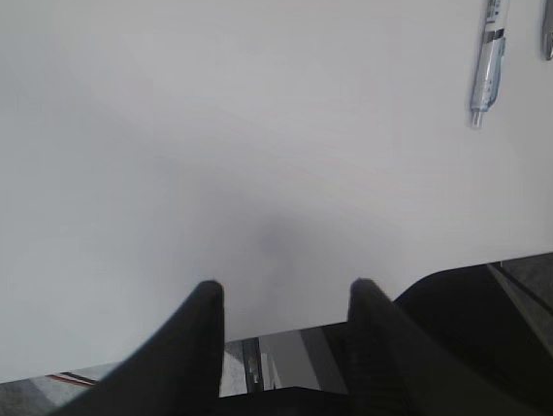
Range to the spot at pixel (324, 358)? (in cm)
67.0 cm
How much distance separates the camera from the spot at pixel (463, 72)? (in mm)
283 mm
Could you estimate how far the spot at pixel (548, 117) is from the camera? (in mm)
297 mm
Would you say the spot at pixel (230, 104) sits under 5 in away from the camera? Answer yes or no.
no
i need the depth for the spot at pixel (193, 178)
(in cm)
28.1 cm
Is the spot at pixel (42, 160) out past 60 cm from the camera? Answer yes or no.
no
